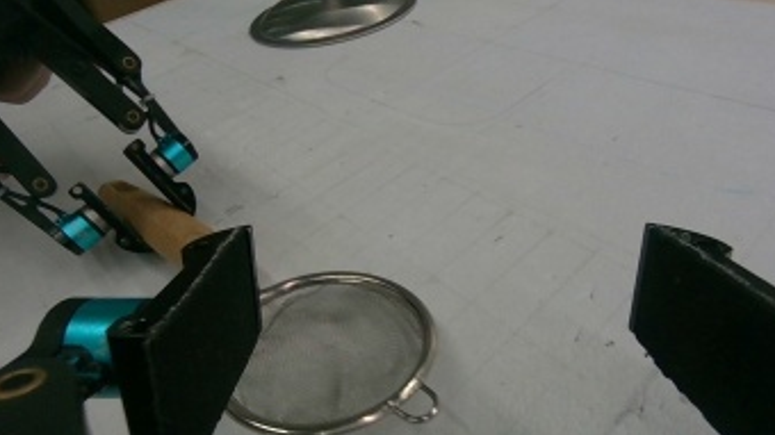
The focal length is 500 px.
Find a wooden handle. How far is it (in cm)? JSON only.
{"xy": [167, 228], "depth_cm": 20.4}
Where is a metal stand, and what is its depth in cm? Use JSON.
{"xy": [338, 10], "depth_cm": 41.5}
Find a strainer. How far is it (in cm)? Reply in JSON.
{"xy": [338, 365], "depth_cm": 16.4}
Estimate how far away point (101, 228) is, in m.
0.205
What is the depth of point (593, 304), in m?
0.165
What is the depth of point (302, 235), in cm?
21.6
